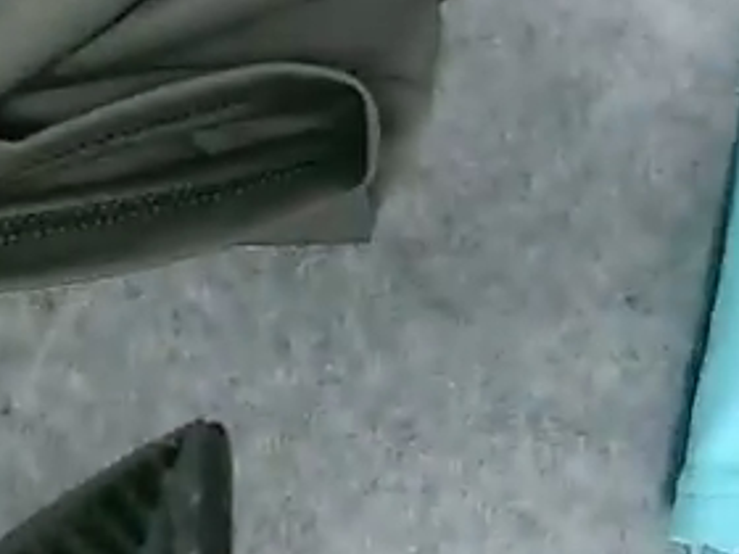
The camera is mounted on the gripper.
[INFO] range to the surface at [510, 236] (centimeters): 29.5
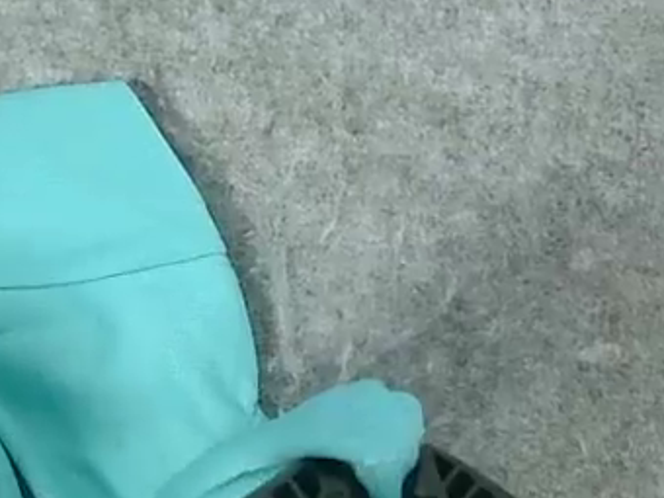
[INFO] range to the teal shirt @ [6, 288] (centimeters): 26.2
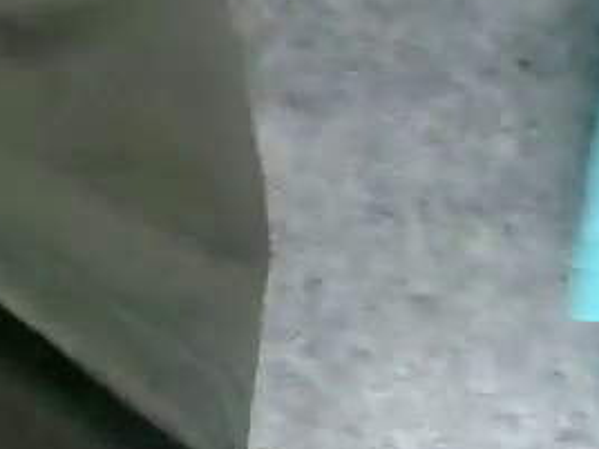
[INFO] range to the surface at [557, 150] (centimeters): 25.2
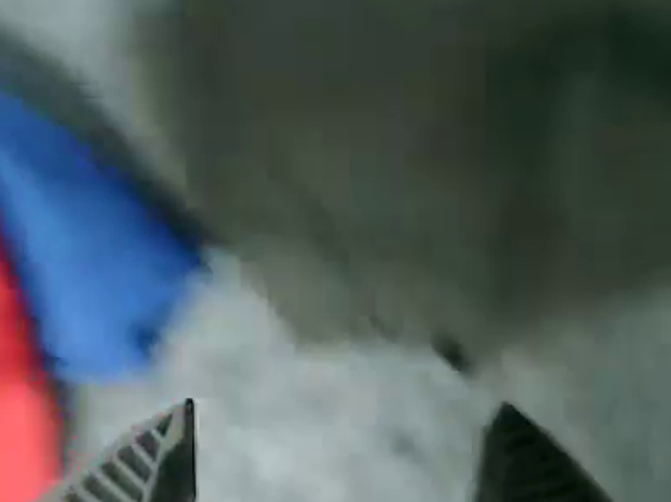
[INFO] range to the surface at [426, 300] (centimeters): 19.2
